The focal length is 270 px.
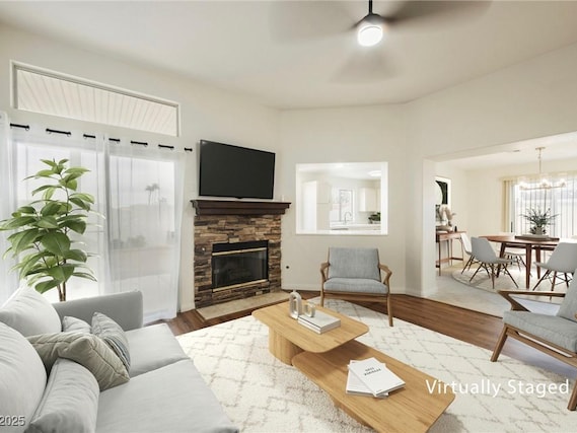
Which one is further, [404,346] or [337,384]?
[404,346]

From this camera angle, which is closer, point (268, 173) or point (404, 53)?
point (404, 53)

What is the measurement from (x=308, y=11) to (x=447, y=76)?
216 cm

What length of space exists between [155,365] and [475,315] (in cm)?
362

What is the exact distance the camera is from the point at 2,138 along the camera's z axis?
93.6 inches

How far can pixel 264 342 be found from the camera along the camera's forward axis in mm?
2676

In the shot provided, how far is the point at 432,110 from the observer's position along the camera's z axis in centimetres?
389

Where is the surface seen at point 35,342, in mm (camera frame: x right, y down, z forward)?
(-1175, 585, 1261)

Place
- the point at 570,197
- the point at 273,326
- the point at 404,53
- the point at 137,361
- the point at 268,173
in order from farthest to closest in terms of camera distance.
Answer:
1. the point at 570,197
2. the point at 268,173
3. the point at 404,53
4. the point at 273,326
5. the point at 137,361

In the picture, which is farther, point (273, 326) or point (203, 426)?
point (273, 326)

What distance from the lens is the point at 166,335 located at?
2.02 m

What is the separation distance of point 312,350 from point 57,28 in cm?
368

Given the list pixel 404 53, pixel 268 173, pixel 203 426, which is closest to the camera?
pixel 203 426

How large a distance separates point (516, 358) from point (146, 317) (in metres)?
3.83

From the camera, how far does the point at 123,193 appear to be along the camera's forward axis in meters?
3.07

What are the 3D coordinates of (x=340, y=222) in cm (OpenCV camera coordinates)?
(146, 17, 750)

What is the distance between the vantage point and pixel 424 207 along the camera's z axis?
13.4 ft

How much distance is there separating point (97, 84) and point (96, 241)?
5.78 feet

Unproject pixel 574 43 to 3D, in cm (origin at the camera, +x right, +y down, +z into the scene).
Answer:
(293, -177, 269)

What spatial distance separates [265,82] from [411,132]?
2376 mm

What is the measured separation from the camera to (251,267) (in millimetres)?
4274

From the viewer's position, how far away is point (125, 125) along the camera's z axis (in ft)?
10.4

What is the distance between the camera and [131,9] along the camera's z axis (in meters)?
2.31
